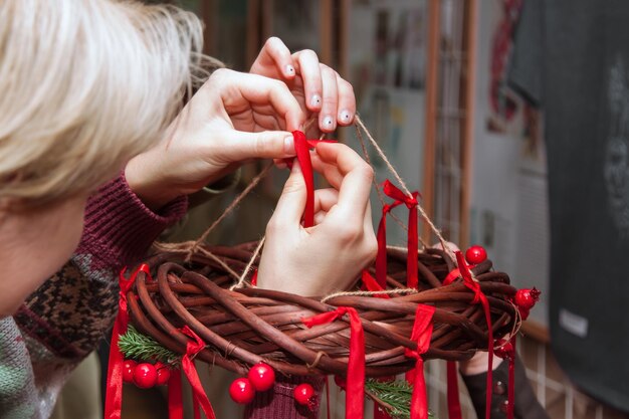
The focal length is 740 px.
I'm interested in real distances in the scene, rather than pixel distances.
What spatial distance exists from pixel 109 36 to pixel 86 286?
0.45m

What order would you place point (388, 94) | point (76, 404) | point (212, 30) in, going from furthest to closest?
point (212, 30) → point (388, 94) → point (76, 404)

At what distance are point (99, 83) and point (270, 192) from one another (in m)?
2.14

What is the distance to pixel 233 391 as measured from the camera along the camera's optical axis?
1.84 feet

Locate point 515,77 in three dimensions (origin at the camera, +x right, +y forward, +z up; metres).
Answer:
(0.40, 1.49, 0.26)

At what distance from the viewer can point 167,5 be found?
2.56 feet

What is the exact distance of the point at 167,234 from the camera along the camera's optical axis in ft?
3.63

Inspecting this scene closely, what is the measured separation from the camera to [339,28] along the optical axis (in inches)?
87.3

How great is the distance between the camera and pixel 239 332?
1.84 feet

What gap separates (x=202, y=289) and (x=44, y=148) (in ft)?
0.58

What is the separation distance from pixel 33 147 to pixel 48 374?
0.57m

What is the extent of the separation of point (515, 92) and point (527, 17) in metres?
0.16

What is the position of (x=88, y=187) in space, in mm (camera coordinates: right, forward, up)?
(-159, 521, 16)

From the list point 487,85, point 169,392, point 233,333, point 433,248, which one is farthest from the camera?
point 487,85

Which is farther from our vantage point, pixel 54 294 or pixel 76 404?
pixel 76 404

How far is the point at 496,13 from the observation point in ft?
5.26

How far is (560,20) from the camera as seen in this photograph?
1378mm

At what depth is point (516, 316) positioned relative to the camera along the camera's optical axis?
0.66 metres

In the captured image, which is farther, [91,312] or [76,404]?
[76,404]

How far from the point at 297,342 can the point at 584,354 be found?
3.45ft

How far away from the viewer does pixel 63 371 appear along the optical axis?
3.18ft

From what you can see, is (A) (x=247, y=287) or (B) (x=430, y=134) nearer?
(A) (x=247, y=287)

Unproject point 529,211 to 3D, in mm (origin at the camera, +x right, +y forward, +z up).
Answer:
(470, 1621, -4)
